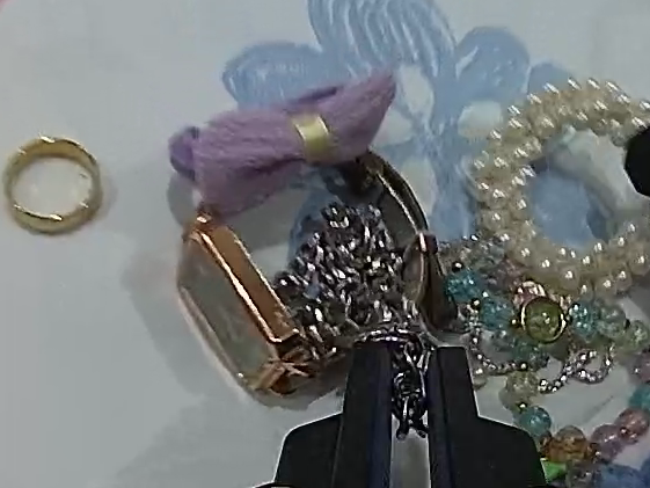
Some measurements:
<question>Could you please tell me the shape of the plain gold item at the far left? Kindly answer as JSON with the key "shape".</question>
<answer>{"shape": "circular ring"}</answer>
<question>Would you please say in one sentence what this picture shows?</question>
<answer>A black gripper reaches toward a silver-coloured chain lying among assorted jewellery and accessories on a pale surface.</answer>
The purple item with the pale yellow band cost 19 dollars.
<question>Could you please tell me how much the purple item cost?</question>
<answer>The purple item cost 19 dollars.</answer>
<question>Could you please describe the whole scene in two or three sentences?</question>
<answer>Various accessories lie on a whitish surface with a blue flower design. A gold band sits alone on the left, a rose-gold watch and a purple bow-like item are near the middle with a silver-coloured chain, and pearly and colourful beads are on the right. Two black gripper jaws come in from the bottom edge.</answer>
